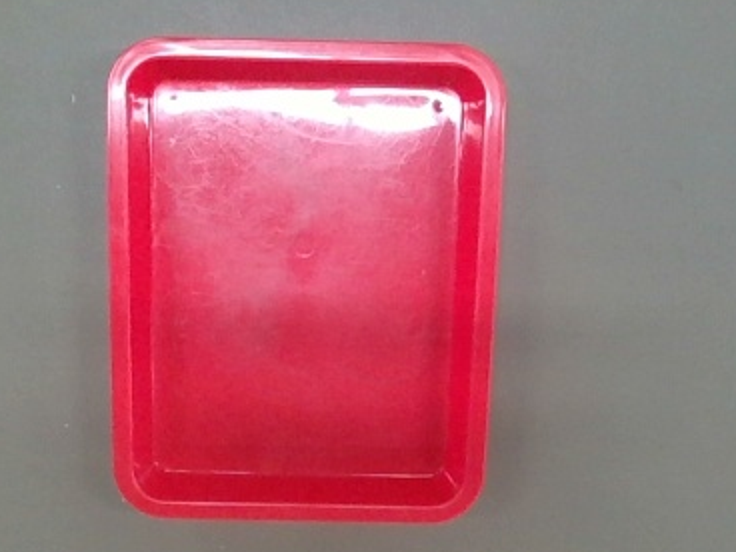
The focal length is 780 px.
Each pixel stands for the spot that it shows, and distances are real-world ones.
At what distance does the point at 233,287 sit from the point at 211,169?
8.6 cm

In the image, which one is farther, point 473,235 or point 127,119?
point 473,235

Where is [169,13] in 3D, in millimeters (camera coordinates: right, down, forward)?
(-138, -182, 531)

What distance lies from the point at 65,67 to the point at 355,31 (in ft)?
0.669

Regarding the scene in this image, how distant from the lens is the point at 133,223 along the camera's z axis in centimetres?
52.2

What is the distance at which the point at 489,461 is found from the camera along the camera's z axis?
1.921 feet

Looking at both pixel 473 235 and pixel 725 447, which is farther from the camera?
pixel 725 447

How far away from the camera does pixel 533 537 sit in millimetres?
595

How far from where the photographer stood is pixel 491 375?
0.559 m

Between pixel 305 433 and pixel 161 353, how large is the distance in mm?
122

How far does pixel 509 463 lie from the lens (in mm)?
587

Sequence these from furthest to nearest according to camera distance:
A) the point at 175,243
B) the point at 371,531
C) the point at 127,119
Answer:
1. the point at 371,531
2. the point at 175,243
3. the point at 127,119

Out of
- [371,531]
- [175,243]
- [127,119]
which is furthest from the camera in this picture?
[371,531]

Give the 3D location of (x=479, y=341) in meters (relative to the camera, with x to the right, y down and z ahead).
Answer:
(0.078, 0.046, 0.555)

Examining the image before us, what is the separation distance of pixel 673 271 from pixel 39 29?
48.3 centimetres

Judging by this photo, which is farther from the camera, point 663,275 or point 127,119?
point 663,275

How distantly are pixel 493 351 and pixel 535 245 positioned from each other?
83 mm

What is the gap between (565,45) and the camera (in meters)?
0.553

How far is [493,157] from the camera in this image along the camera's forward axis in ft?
1.755

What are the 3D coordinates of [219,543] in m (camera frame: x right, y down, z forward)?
(-0.114, 0.204, 0.579)

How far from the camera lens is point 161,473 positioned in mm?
561

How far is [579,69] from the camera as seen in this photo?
55.6cm

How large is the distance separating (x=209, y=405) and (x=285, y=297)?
0.099m
